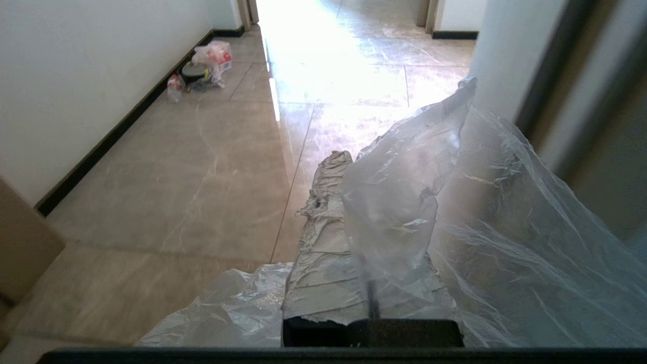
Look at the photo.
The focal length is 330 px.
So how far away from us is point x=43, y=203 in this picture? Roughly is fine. 103 cm.
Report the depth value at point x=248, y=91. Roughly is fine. 156 cm.
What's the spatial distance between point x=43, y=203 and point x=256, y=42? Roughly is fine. 143 cm.
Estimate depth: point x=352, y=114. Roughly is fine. 139 cm.
